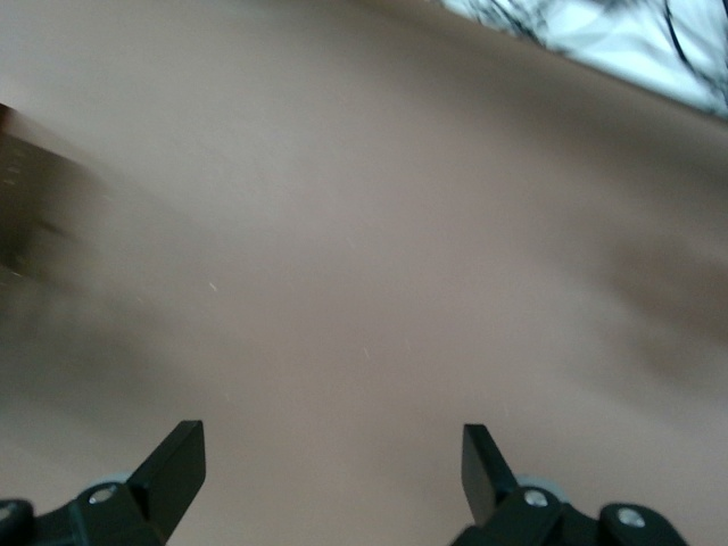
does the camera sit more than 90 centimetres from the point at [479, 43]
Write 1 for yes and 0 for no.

0

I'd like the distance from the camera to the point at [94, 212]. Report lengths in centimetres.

Its depth is about 59.3 centimetres.

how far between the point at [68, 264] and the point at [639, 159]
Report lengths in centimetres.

They're about 76.3 centimetres apart.

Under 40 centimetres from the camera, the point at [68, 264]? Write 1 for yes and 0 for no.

0

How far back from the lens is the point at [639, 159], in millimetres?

The point at [639, 159] sits about 551 millimetres away.

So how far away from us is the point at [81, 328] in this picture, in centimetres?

About 59.3 centimetres from the camera.

